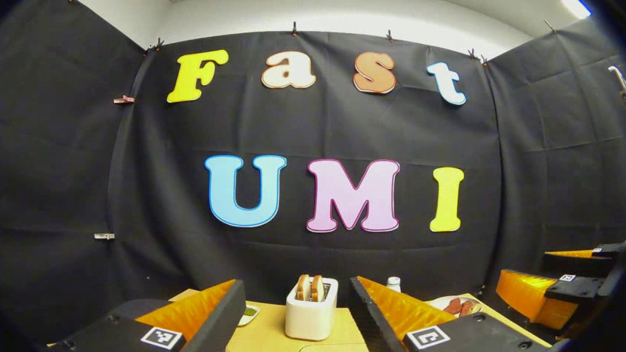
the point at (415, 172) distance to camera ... 85.3 cm
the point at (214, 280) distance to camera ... 82.4 cm
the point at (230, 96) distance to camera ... 94.0 cm
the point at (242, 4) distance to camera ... 111.4 cm
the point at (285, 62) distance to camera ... 96.1 cm
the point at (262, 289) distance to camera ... 83.0 cm
